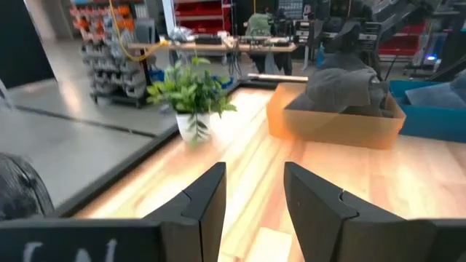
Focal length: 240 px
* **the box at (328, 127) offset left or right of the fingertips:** Right by 17.0 cm.
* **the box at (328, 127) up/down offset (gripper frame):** Down by 9.1 cm.
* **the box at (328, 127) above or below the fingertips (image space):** Above.
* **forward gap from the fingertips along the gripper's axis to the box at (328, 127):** 34.0 cm.
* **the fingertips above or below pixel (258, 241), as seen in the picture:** Above.
